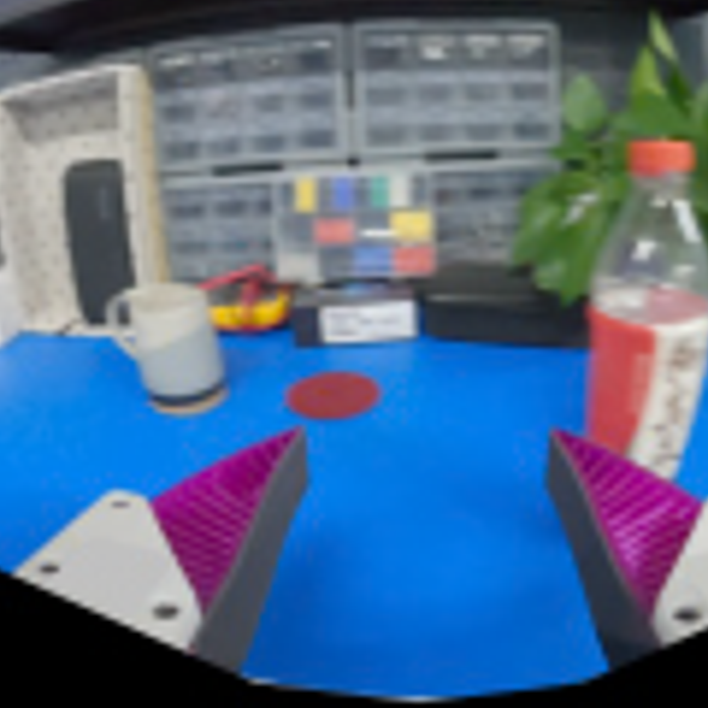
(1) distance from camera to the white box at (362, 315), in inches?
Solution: 18.5 inches
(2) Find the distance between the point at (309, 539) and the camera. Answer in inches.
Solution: 10.0 inches
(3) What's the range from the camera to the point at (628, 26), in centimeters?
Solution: 60.3 centimeters
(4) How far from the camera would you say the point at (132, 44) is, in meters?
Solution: 0.683 meters
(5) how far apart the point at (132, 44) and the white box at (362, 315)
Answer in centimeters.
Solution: 63.3 centimeters
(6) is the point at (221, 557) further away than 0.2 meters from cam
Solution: no
